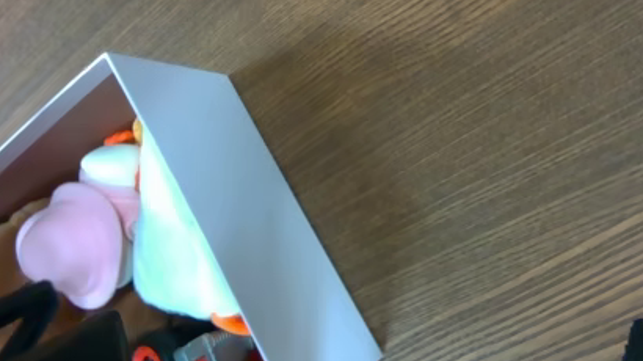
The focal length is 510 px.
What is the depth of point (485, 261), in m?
0.266
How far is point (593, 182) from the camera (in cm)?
24.9
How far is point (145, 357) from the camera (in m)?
0.252
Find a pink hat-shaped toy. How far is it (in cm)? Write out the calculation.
Pixel: (69, 239)
Opposite edges: (32, 217), (120, 267)
Size in pixels = sqrt((120 - 32)**2 + (267 - 217)**2) = 101 px
Real size ~ 5.7 cm
Depth = focal length * real size / size in pixels = 510 * 5.7 / 101 = 28.8 cm
